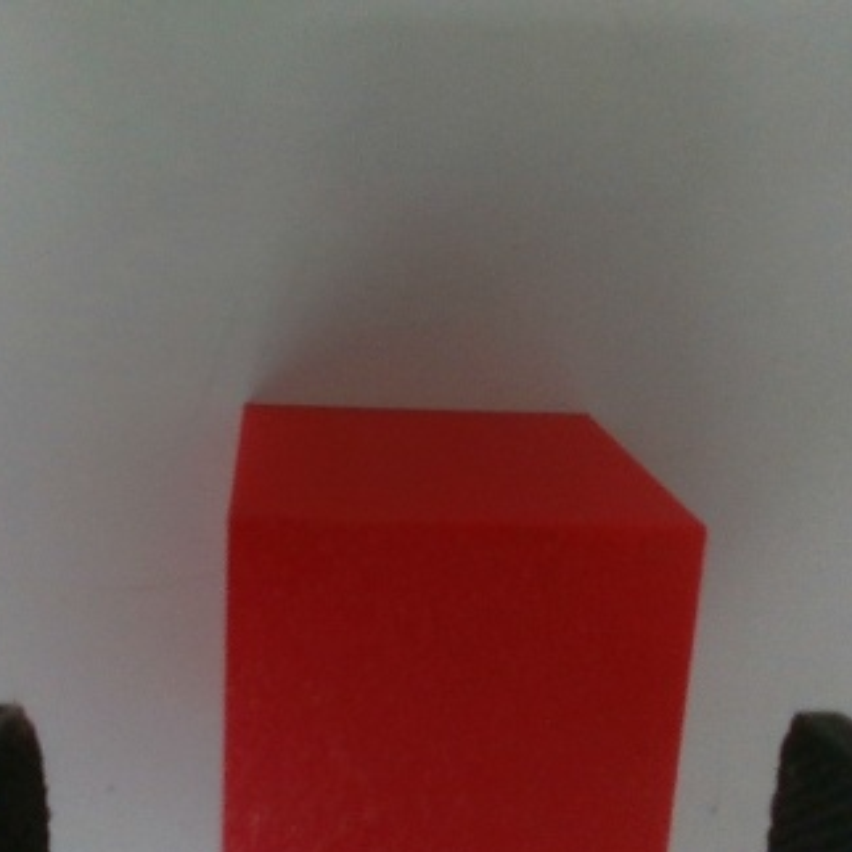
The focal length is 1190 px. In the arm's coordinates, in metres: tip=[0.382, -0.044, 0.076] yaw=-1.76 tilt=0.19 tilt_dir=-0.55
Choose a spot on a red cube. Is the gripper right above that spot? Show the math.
Red cube: pixel (456, 673)
Spot straight below the gripper: (400, 797)
Offset right in the image ≈ 0.006 m
Offset up in the image ≈ 0.013 m
Image right, in the arm's axes = (cos(yaw), sin(yaw)) = (cos(-1.76), sin(-1.76)) = (-0.188, -0.982)
Image up, in the arm's axes = (-sin(yaw), cos(yaw)) = (0.982, -0.188)
Move = offset right · image right + offset up · image up = 0.006 · (-0.188, -0.982) + 0.013 · (0.982, -0.188) = (0.012, -0.008) m
New position = tip + move = (0.382, -0.044) + (0.012, -0.008) = (0.394, -0.052) m
Length of the move = √(0.012² + (-0.008)²) = 0.014 m
Lined up (within 0.02 m)? 0.014 < 0.02, so yes
